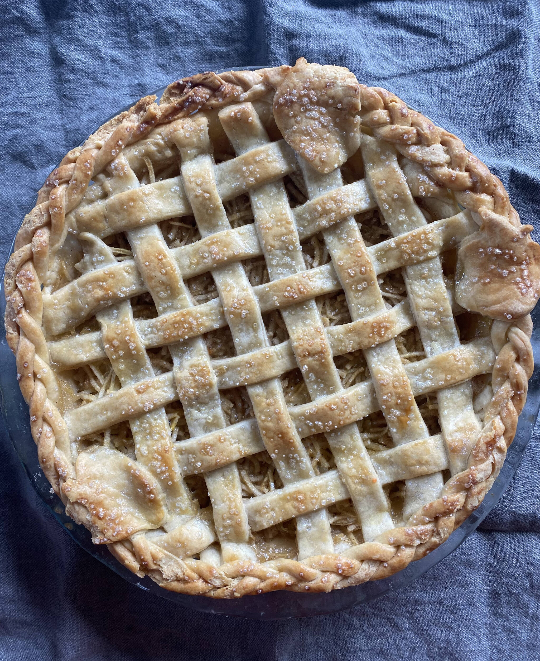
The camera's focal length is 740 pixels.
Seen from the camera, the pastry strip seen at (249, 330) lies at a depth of 33.7 centimetres.
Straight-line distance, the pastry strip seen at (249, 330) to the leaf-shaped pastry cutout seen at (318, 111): 10.3 centimetres.
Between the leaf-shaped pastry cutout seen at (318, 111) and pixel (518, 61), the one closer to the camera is the leaf-shaped pastry cutout seen at (318, 111).
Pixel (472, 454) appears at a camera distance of 33.3 centimetres.
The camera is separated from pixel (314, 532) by 34.0 centimetres.
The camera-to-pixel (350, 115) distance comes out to 33.3 centimetres.
